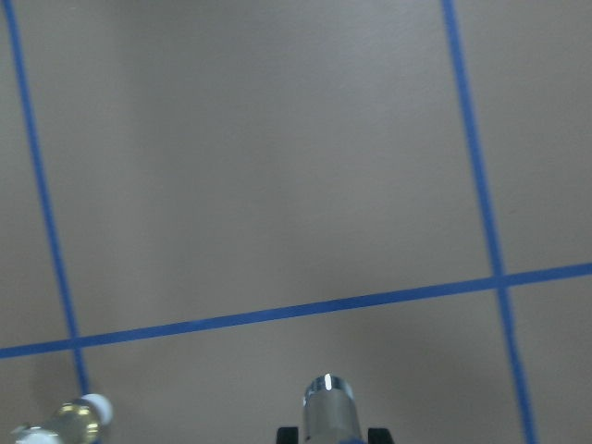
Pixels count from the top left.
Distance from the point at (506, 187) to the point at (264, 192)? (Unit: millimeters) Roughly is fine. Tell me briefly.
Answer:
208 mm or so.
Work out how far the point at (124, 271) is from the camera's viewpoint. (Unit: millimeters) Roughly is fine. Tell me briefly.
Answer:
Close to 403 mm.
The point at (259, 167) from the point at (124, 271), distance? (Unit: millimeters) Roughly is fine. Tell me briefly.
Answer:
Around 162 mm.
